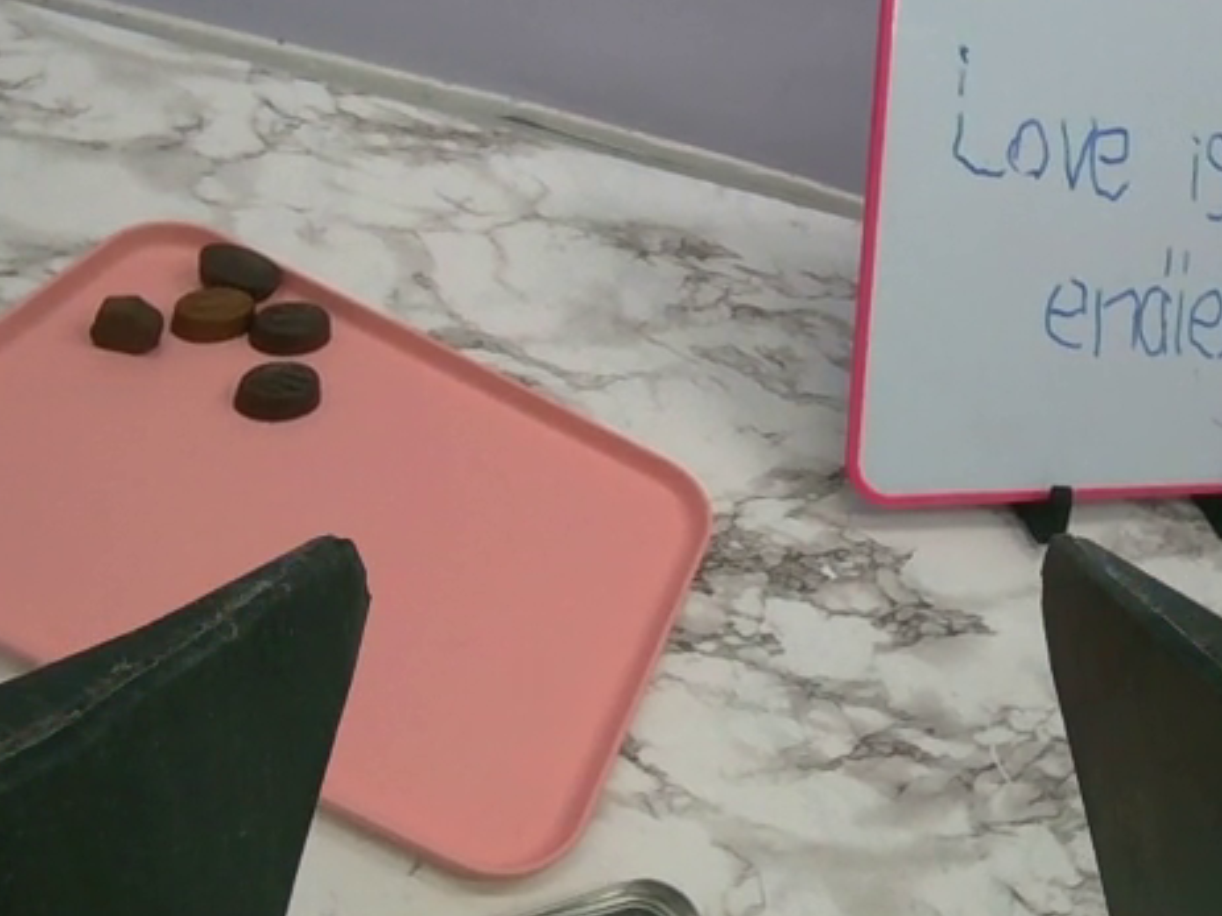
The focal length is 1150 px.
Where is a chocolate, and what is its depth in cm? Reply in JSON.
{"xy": [281, 392], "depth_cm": 49.5}
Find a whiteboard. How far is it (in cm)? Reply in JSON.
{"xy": [1152, 128], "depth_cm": 62.4}
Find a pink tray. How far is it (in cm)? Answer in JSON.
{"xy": [48, 494], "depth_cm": 43.6}
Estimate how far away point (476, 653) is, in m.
0.460
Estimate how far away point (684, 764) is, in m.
0.465
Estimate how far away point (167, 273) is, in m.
0.531
